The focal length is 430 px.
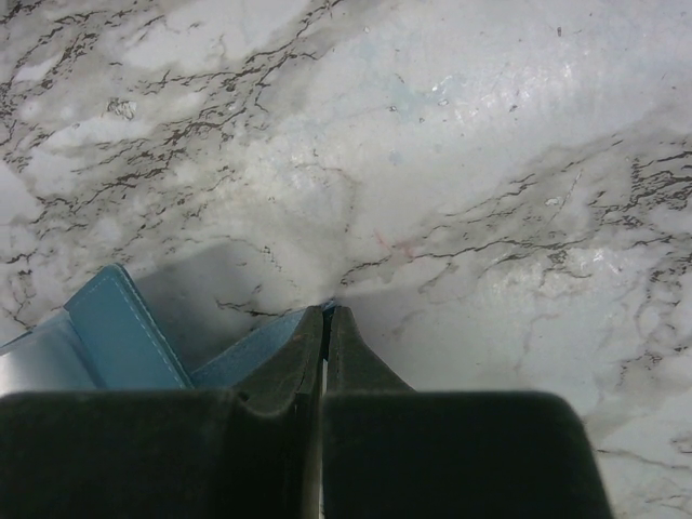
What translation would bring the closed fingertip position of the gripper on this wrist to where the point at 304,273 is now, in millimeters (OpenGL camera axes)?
(-10, 16, -4)

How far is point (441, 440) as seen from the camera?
0.031 meters

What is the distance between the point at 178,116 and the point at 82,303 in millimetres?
71

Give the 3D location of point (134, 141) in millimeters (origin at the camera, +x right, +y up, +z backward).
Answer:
(-79, 44, -154)

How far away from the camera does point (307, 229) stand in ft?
0.491

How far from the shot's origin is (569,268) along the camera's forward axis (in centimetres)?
13.7

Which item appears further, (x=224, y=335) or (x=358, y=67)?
(x=224, y=335)

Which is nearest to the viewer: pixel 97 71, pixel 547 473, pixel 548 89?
pixel 547 473

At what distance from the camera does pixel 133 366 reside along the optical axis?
0.133 meters

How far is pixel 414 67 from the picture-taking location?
0.132 meters

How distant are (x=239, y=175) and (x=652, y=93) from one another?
0.131 metres

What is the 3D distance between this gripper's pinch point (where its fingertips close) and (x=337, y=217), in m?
0.035

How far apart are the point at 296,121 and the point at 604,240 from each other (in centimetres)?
10.7

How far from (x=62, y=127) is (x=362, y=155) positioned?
0.378ft

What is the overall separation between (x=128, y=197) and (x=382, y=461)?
0.525ft

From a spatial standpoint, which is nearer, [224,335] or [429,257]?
[429,257]

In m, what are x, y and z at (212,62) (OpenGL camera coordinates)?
(-0.046, 0.068, -0.143)

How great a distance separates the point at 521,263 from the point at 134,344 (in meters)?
0.125

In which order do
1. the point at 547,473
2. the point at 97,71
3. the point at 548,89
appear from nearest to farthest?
the point at 547,473
the point at 548,89
the point at 97,71

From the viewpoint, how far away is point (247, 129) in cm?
14.6

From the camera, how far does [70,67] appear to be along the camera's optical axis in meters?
0.153

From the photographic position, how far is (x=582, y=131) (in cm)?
12.8

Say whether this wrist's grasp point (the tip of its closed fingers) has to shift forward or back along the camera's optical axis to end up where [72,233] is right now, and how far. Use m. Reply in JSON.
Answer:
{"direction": "forward", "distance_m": 0.018}

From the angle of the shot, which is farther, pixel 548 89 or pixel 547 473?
pixel 548 89

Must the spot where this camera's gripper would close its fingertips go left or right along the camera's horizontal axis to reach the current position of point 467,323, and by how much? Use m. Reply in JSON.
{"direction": "right", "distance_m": 0.047}

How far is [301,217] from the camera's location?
0.149m

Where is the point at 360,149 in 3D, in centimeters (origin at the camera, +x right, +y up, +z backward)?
(0.4, 3.7, -14.1)
